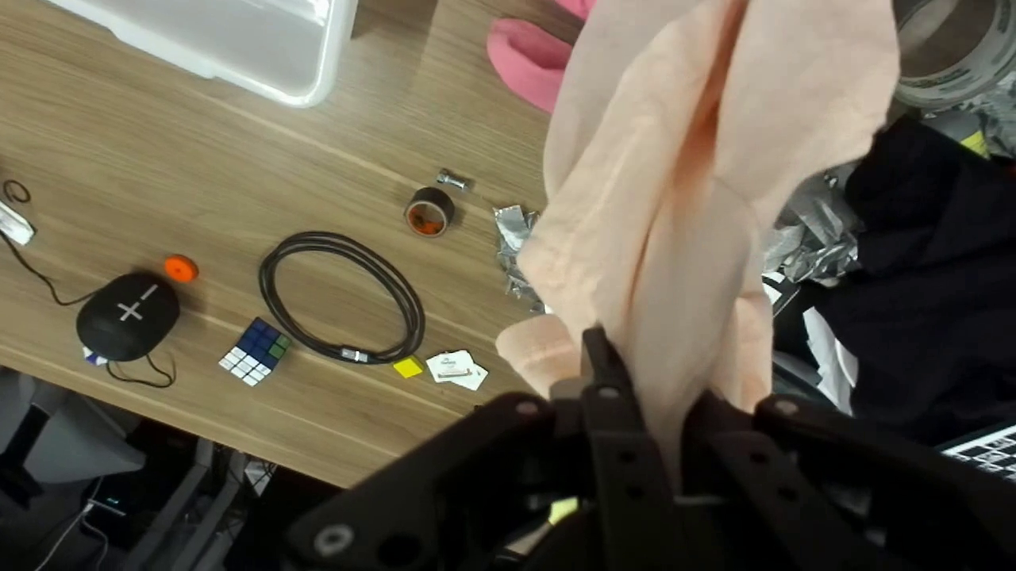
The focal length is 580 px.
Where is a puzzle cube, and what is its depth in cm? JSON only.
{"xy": [255, 351], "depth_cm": 83.7}
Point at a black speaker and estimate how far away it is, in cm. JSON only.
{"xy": [128, 316], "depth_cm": 76.3}
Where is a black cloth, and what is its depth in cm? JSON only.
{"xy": [929, 294], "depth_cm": 47.5}
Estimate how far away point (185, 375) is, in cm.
98.2
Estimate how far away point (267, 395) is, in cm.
96.7
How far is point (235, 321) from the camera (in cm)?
85.5
